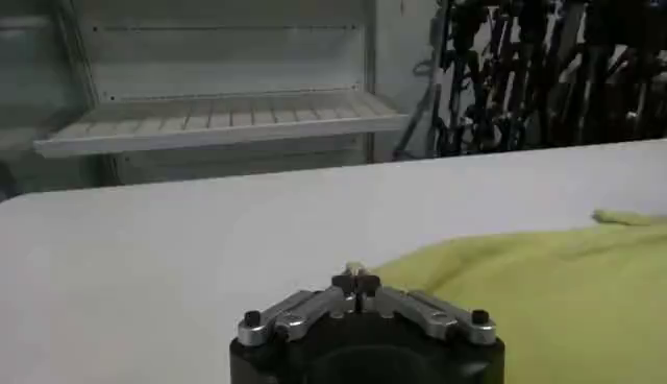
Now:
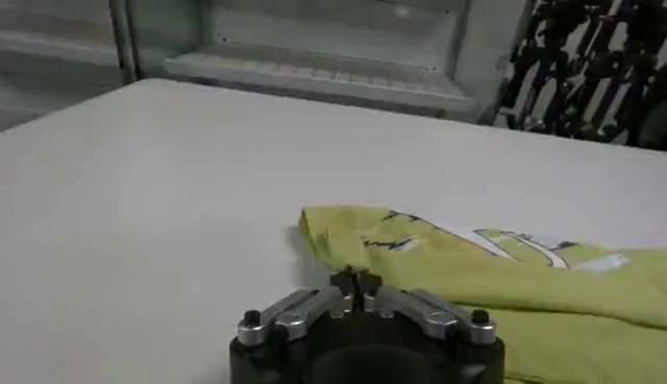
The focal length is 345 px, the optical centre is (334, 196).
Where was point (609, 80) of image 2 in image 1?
[514, 71]
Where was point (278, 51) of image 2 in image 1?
[181, 100]
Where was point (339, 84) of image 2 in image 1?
[263, 128]
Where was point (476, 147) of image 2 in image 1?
[463, 193]
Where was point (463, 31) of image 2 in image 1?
[373, 45]
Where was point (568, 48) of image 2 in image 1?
[476, 47]
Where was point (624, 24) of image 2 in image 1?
[516, 18]
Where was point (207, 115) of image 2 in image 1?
[116, 244]
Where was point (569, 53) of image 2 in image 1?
[478, 52]
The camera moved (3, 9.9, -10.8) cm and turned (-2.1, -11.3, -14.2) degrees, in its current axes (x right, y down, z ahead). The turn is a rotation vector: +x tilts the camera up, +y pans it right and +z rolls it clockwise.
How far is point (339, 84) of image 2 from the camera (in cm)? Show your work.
Same point in image 1: (263, 128)
Lens distortion: small
Corrected for the turn = (263, 128) rotated by (2.1, 11.3, 14.2) degrees = (351, 109)
Parallax in y = 109 - 84 = 25 px
Pixels from centre = 109 - 196 = -87 px
Depth = (focal length * move down - pixels from centre * move ahead) / parallax = (345 * 9.9 - (-87) * (-10.8)) / 25 = (3415.5 - 939.6) / 25 = 2475.9 / 25 = 99.0 cm
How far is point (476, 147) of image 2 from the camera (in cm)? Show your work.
Same point in image 1: (463, 193)
Lens distortion: small
Corrected for the turn = (463, 193) rotated by (2.1, 11.3, 14.2) degrees = (545, 223)
Parallax in y = 223 - 147 = 76 px
Pixels from centre = 223 - 196 = 27 px
Depth = (focal length * move down - pixels from centre * move ahead) / parallax = (345 * 9.9 - 27 * (-10.8)) / 76 = (3415.5 - (-291.6)) / 76 = 3707.1 / 76 = 48.8 cm
